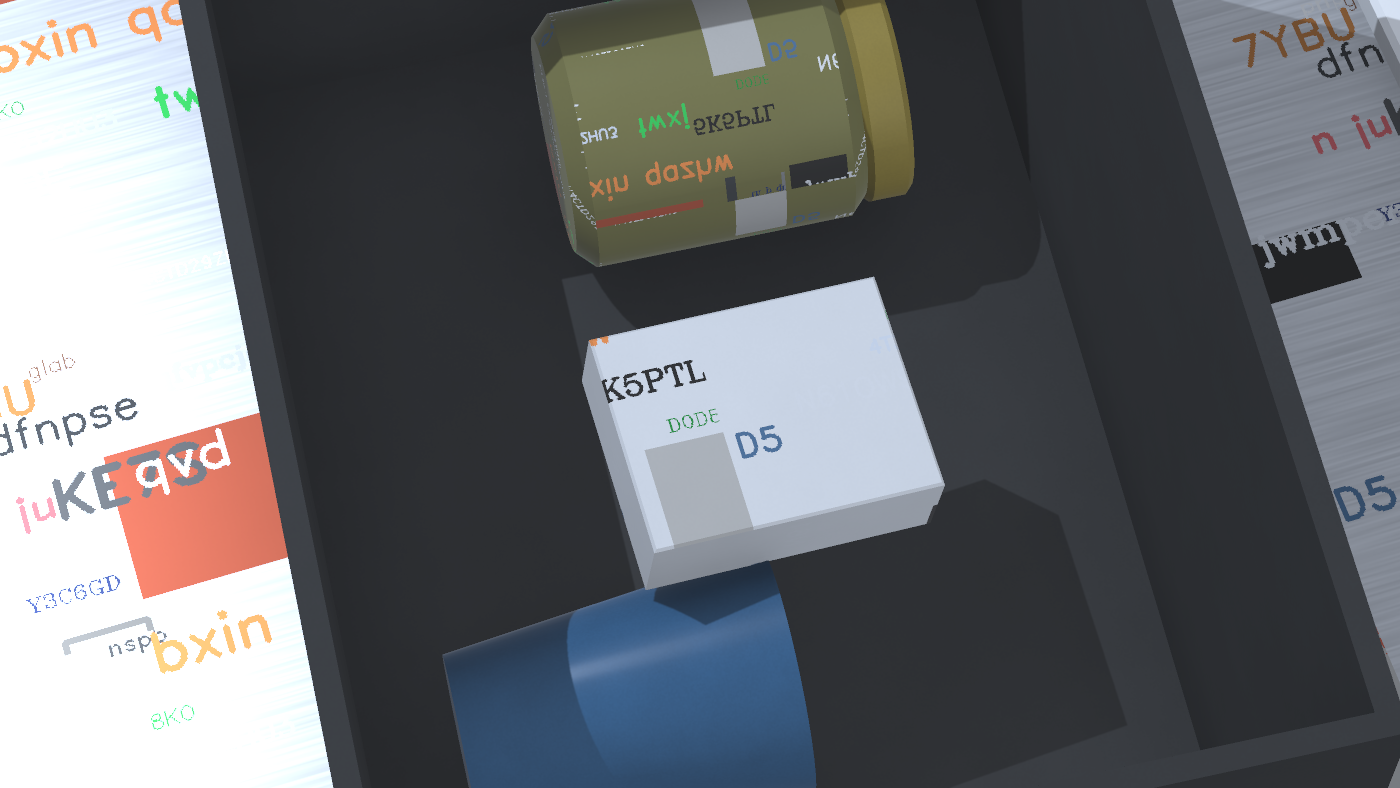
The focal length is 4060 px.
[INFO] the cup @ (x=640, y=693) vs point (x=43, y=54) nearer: the cup @ (x=640, y=693)
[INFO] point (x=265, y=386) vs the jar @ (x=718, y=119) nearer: point (x=265, y=386)
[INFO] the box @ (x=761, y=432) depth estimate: 1.2 m
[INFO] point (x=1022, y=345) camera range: 1.3 m
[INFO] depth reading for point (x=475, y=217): 1.3 m
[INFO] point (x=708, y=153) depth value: 1.2 m
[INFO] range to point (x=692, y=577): 1.2 m
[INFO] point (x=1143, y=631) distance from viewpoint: 1.2 m
